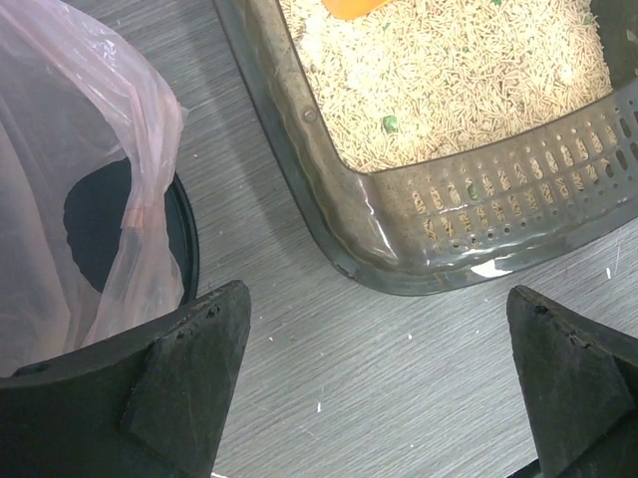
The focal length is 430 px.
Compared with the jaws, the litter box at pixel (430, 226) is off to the right.
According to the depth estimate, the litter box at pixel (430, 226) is 9.0 inches from the camera.
